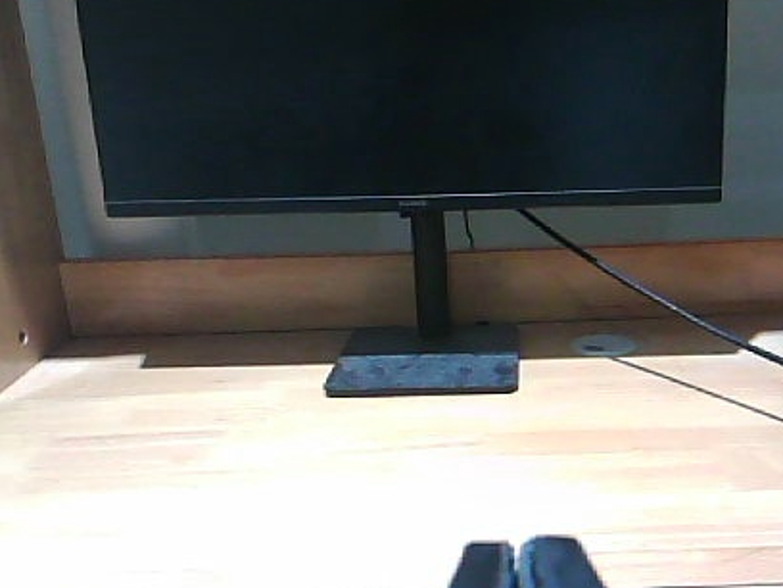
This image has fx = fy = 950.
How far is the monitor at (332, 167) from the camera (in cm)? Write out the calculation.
Real size ≈ 54.7 cm
Edges: (100, 167), (720, 167)
Apparent size = 720 - 100 = 620 px
Depth = focal length * real size / apparent size = 950 * 54.7 / 620 = 83.8 cm
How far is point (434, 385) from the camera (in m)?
0.847
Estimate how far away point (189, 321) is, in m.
1.019
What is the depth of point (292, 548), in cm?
60.1
